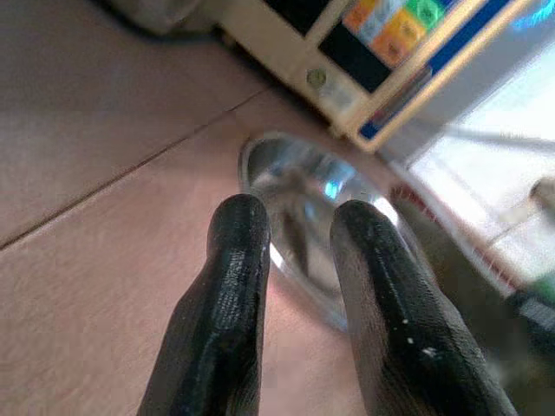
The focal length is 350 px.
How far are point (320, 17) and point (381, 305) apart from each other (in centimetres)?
31.3

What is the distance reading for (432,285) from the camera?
0.068 m

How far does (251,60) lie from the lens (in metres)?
0.377

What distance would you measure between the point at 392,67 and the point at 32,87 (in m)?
0.283

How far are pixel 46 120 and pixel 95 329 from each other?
103 mm

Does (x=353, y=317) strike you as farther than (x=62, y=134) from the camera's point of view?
No

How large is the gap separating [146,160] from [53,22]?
111mm

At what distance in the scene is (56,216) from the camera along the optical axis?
0.443 ft

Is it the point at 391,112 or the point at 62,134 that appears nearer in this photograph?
the point at 62,134

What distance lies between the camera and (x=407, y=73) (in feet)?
1.064

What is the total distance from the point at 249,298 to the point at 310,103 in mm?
318

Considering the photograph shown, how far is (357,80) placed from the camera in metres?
0.333

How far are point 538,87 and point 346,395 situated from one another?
48.1 cm

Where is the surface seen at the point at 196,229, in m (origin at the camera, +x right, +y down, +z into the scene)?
(-0.043, 0.011, 0.177)

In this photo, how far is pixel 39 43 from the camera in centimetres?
18.9

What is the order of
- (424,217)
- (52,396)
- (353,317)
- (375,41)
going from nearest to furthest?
1. (353,317)
2. (52,396)
3. (375,41)
4. (424,217)

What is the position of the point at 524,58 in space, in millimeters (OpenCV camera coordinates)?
(308, -190, 437)

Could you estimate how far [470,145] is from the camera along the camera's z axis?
1.643ft

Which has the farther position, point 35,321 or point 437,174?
point 437,174

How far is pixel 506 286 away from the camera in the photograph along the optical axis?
49.3cm

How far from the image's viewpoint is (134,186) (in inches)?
6.64

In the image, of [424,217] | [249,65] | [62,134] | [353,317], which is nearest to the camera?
[353,317]

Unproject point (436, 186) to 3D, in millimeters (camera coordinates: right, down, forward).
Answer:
(243, -34, 542)
